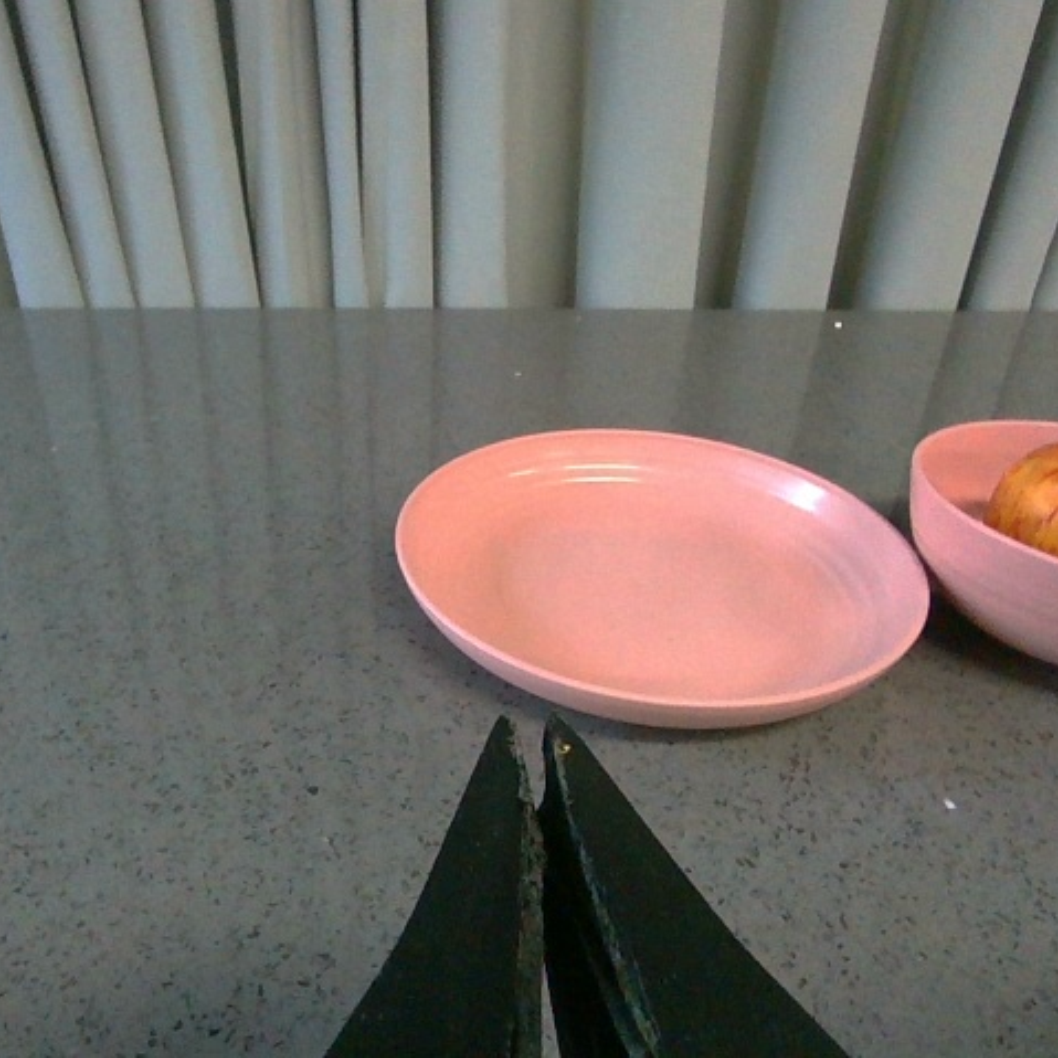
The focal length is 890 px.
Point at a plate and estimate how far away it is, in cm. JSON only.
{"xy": [663, 573], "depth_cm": 35.2}
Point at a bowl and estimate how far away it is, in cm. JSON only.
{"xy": [1034, 595], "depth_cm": 27.2}
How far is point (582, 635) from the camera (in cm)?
31.8
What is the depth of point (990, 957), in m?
0.211
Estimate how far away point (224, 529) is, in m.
0.394
